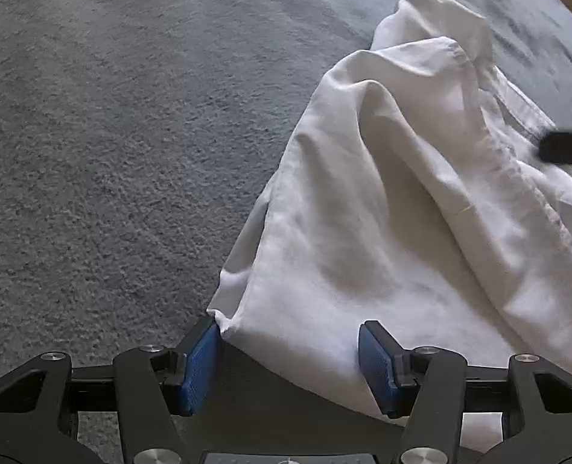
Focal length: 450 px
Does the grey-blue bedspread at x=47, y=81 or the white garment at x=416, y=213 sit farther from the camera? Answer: the white garment
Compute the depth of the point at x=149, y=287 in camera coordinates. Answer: 15 centimetres
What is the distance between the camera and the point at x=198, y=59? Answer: 20 centimetres
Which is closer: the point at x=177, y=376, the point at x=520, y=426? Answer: the point at x=520, y=426
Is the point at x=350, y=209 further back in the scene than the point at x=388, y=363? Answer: yes
